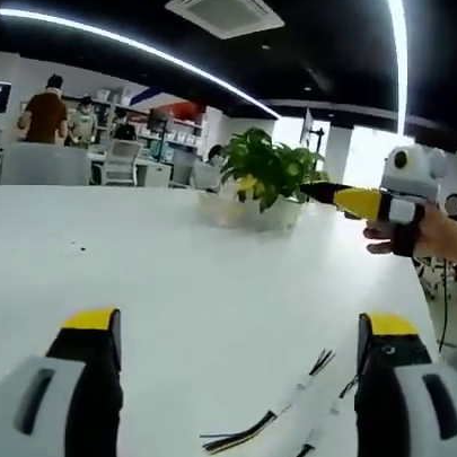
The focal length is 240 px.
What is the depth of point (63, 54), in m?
3.214
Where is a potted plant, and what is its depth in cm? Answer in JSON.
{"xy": [266, 170], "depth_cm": 72.1}
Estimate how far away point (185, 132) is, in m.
5.603
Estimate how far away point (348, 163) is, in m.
4.974
